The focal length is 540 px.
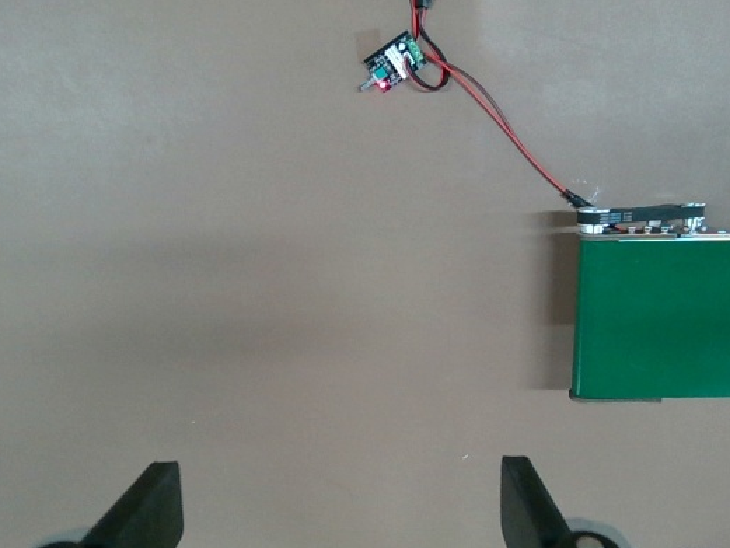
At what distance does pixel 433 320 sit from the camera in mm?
564

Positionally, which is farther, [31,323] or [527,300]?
[31,323]

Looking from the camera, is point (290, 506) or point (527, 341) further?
point (290, 506)

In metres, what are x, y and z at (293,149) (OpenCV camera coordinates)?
(-0.070, -0.123, 0.534)

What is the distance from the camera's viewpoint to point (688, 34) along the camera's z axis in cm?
48.5

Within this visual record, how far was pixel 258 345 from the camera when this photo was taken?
1.914ft

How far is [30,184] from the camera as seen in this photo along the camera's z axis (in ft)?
1.839

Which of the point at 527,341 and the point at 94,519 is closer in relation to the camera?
the point at 527,341

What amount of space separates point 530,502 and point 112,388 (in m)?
0.584

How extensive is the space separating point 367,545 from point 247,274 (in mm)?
345

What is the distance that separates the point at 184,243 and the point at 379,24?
29.0 centimetres

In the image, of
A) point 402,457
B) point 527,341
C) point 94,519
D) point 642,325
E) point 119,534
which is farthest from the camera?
point 94,519

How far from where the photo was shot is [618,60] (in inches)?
19.47

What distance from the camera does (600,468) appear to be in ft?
1.932

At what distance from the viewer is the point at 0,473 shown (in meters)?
0.641

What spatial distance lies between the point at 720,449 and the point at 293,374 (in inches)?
18.45

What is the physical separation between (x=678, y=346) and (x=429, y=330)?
0.232 meters

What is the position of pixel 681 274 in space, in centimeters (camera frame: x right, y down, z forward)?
(27.8, 0.0, 46.6)

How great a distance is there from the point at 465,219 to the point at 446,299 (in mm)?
84

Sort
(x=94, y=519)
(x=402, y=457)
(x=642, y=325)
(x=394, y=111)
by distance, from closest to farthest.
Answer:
1. (x=642, y=325)
2. (x=394, y=111)
3. (x=402, y=457)
4. (x=94, y=519)

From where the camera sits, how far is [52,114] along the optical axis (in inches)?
21.38

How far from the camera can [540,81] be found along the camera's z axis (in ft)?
1.653

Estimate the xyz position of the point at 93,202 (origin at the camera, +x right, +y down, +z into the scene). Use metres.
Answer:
(-0.279, -0.073, 0.561)
